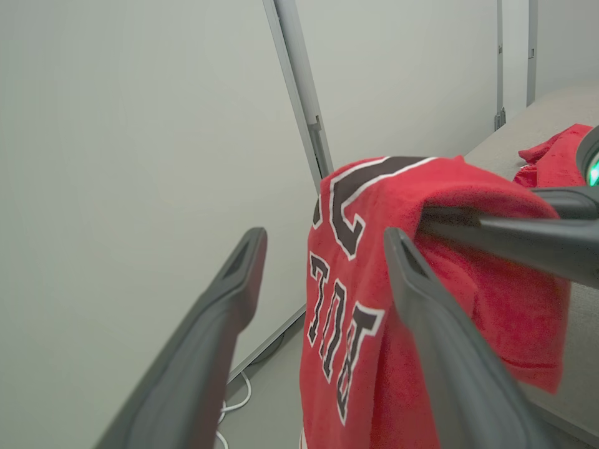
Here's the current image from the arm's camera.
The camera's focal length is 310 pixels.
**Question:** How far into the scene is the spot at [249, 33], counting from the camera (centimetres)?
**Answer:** Roughly 55.3 cm

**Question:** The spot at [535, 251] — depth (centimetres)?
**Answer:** Roughly 9.5 cm

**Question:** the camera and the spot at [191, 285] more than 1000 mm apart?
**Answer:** No

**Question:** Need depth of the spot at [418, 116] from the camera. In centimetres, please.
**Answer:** Roughly 92.8 cm

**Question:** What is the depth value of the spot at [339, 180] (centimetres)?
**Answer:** Roughly 15.1 cm

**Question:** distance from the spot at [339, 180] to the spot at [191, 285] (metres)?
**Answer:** Roughly 0.508 m

